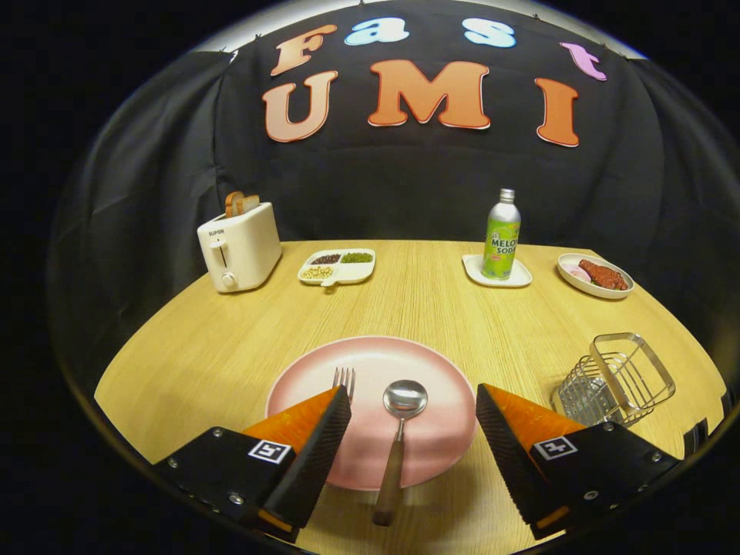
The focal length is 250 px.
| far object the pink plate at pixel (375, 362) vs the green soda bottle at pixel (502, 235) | green soda bottle |
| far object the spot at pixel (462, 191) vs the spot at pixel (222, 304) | spot at pixel (462, 191) |
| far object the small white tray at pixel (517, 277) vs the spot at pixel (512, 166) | spot at pixel (512, 166) |
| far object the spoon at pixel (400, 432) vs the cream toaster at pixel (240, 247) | cream toaster |
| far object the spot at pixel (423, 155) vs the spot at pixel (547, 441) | spot at pixel (423, 155) |
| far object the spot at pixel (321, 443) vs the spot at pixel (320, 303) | spot at pixel (320, 303) |
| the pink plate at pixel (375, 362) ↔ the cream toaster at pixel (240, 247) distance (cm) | 36.5 |
